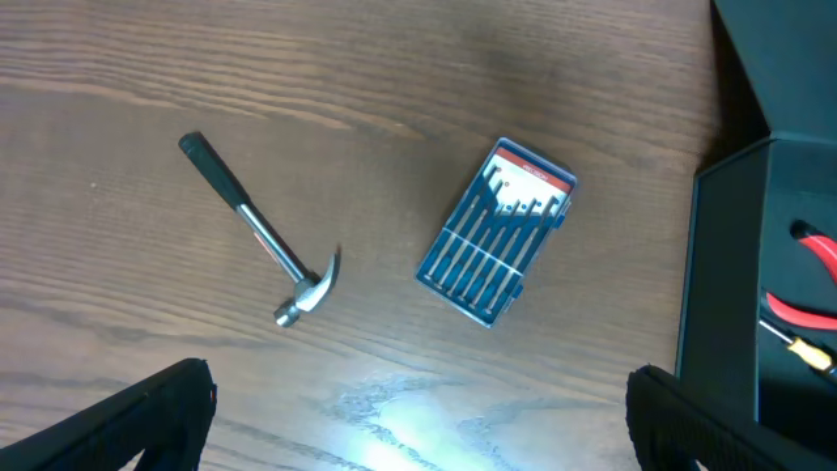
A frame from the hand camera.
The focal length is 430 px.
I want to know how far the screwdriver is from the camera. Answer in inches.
11.4 inches.
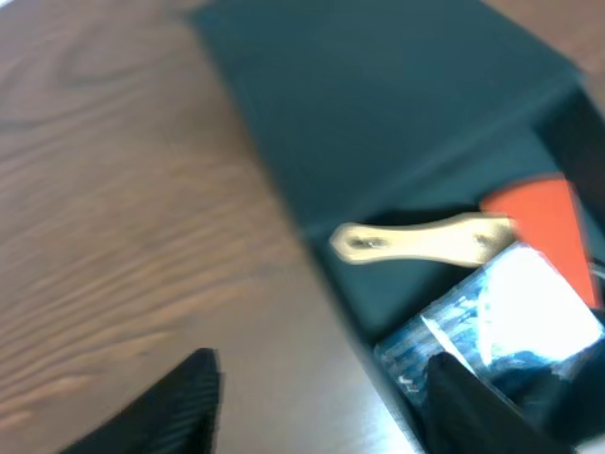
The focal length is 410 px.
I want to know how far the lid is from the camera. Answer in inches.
11.3 inches.
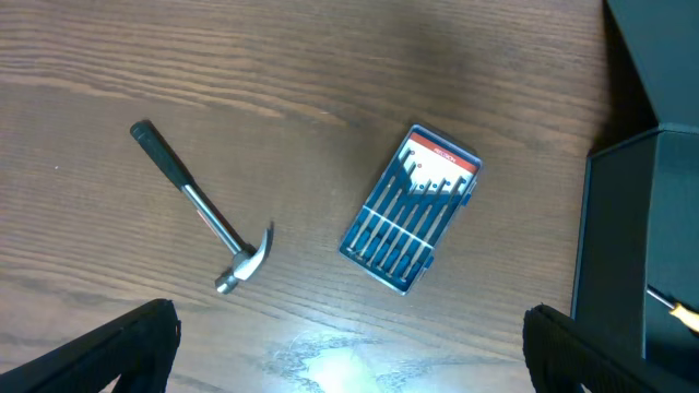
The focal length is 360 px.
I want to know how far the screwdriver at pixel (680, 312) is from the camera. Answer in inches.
10.8 inches.
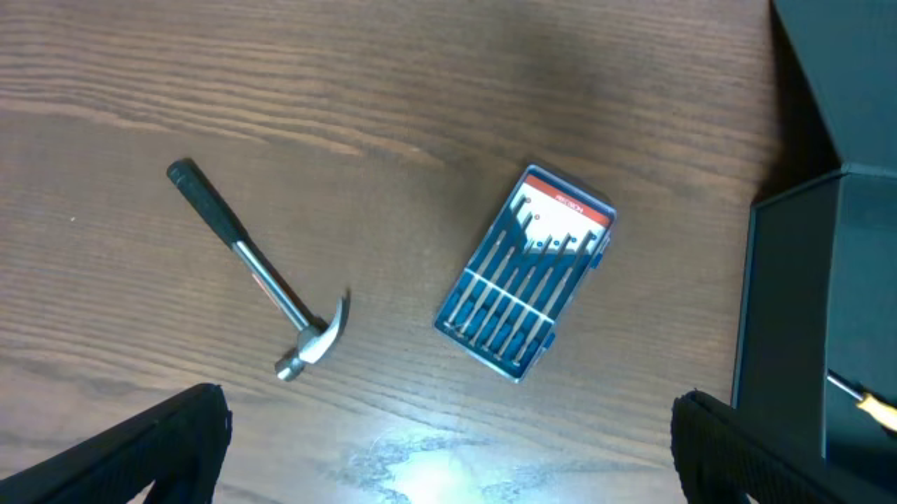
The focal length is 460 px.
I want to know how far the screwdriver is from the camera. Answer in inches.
10.9 inches.
